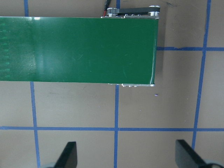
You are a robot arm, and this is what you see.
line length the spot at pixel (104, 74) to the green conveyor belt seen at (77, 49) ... 86 mm
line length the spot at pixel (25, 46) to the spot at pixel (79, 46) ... 127 mm
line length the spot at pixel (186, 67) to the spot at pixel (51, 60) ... 360 mm
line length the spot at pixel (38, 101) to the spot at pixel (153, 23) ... 378 mm
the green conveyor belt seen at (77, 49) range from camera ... 377 mm
